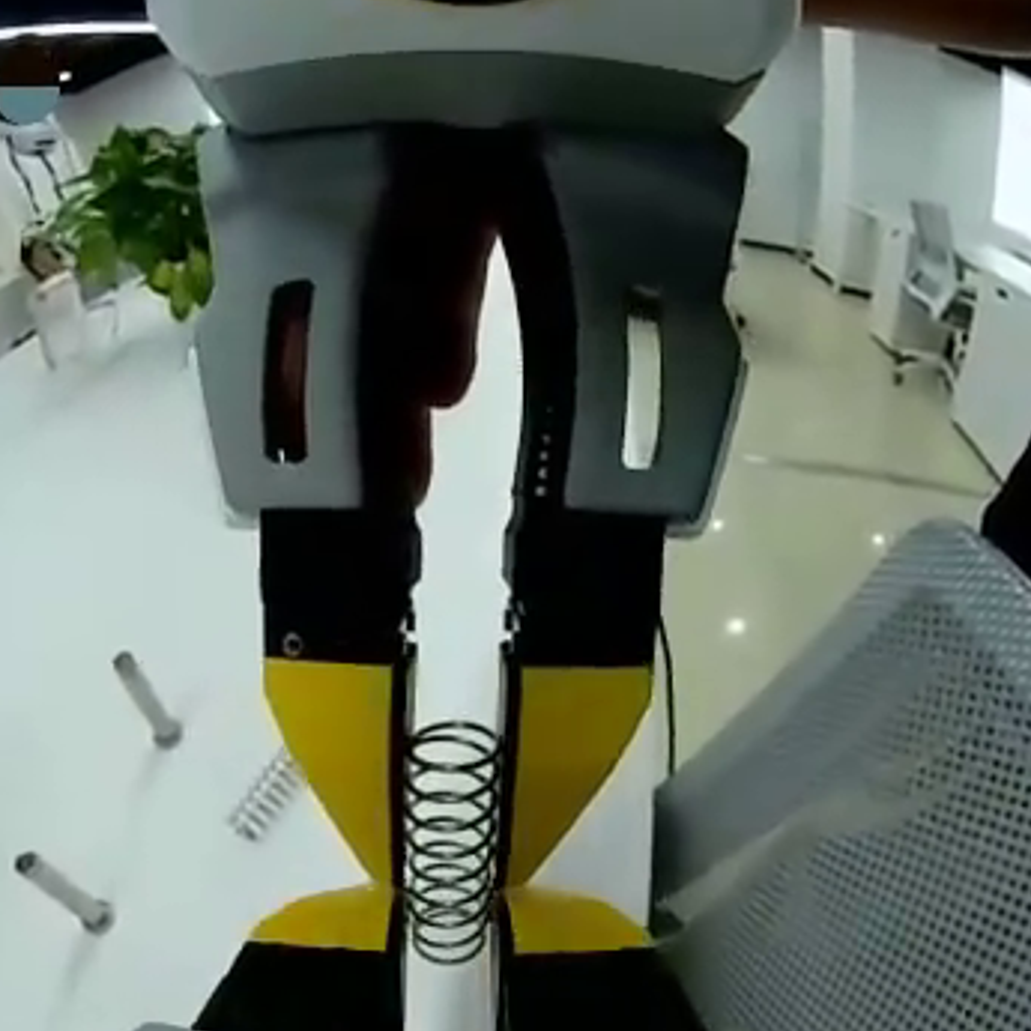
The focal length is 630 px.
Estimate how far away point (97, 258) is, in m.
0.653
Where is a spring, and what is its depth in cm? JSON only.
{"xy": [449, 838], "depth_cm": 10.7}
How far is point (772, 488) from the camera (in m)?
1.853
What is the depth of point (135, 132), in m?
0.598
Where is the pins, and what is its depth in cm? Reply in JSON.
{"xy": [147, 697], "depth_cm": 27.2}
